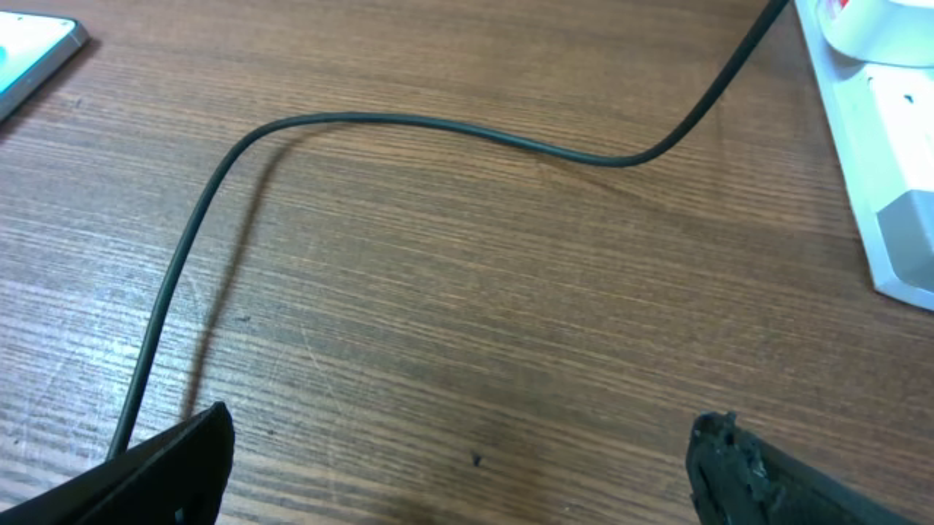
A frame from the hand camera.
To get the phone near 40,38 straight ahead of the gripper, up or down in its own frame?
You'd move up.

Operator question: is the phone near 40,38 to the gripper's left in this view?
Yes.

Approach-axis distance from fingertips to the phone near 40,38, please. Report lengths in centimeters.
Estimated 17.7 centimeters.

